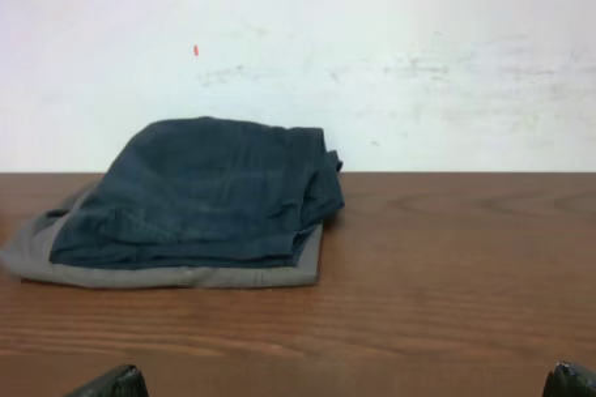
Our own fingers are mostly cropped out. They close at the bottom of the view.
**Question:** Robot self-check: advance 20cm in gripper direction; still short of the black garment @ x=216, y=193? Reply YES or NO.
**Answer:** YES

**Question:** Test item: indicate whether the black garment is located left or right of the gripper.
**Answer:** Left for the black garment.

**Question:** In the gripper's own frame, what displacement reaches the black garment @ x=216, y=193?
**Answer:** You'd move 14.0cm to the left, 8.6cm down and 35.4cm forward.

